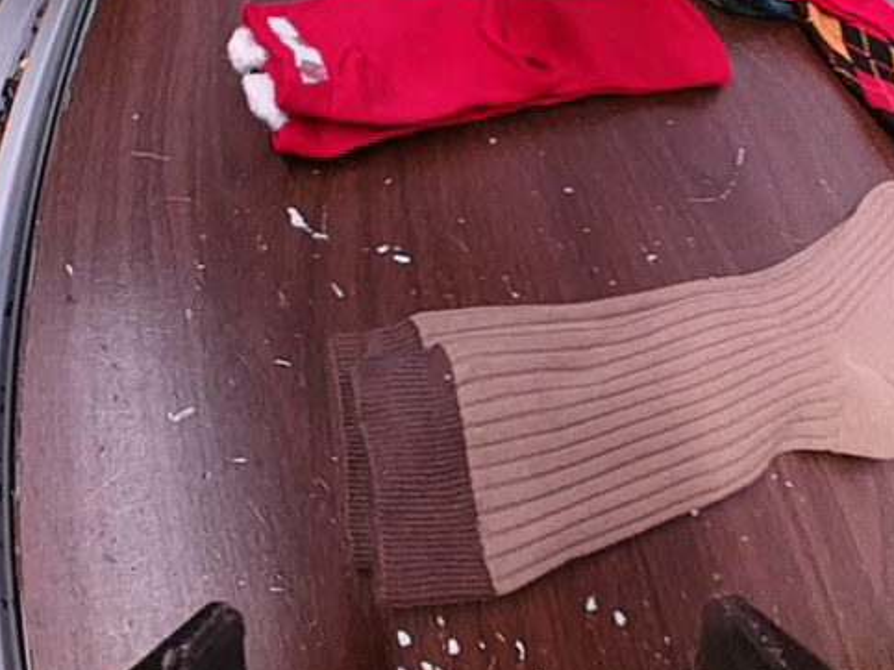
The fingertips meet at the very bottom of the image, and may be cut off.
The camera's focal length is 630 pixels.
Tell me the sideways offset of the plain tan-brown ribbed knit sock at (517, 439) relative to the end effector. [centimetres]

Roughly 1.3 cm to the right.

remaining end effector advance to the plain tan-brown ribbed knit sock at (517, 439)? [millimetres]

85 mm more.

